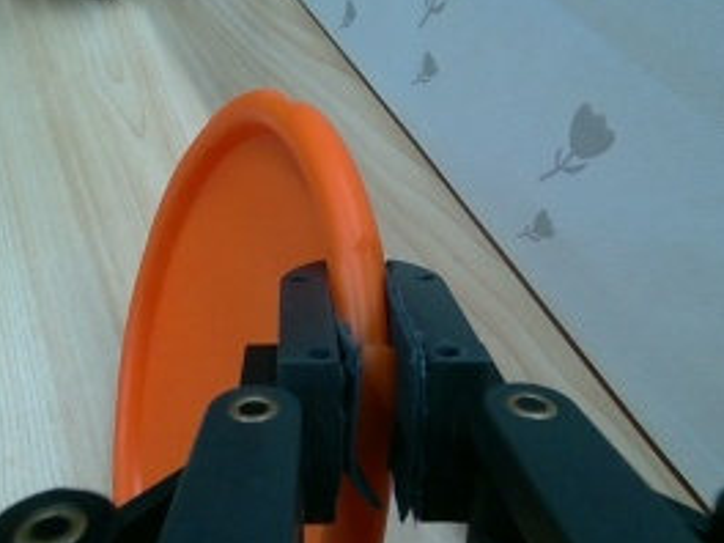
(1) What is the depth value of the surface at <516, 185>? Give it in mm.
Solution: 253 millimetres.
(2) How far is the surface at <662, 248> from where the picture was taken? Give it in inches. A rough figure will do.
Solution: I'd estimate 8 inches.
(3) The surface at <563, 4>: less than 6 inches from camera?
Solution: No.
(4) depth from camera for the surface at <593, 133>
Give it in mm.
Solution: About 210 millimetres from the camera.
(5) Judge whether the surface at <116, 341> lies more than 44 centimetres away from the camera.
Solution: No.
